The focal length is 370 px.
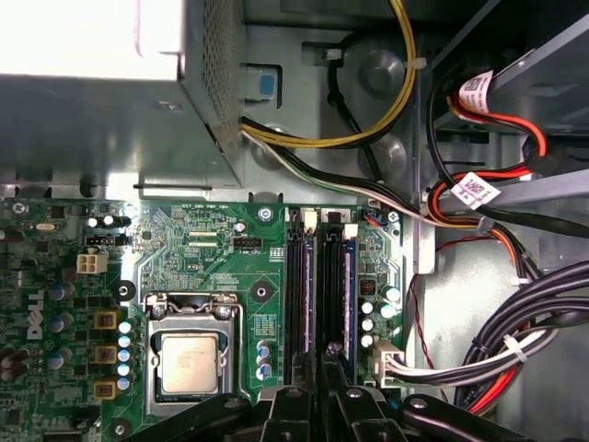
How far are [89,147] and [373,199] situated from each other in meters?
0.14

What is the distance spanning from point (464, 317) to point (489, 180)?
10.2 cm

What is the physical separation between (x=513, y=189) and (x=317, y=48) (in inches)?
5.72

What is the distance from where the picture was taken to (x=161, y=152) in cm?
12.2

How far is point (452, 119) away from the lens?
19.7cm

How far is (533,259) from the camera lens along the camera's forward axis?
18.0cm

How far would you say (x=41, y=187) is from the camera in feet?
0.67

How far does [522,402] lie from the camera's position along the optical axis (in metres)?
0.23

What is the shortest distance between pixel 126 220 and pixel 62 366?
0.09m

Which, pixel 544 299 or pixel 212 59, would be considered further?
pixel 544 299

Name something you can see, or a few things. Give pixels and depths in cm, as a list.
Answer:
- CPU (190,362): 19.4 cm

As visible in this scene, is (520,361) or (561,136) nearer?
(520,361)

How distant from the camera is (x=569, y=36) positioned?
118mm

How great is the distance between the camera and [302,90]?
219 millimetres

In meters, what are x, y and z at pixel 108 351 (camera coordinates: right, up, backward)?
(-0.098, -0.067, -0.190)

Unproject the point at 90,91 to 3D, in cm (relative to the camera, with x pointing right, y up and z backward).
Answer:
(-3.9, 2.5, -6.9)

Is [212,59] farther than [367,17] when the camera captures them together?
No

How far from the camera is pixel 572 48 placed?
0.12m
